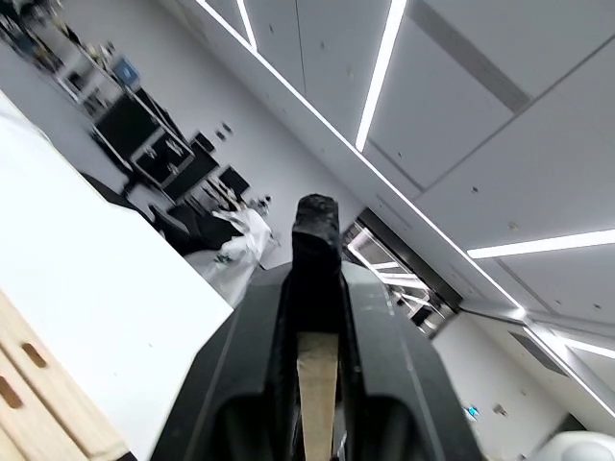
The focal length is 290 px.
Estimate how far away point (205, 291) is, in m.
0.713
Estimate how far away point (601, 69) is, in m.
1.584
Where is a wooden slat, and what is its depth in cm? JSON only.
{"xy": [317, 360], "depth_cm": 8.4}
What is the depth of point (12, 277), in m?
0.315
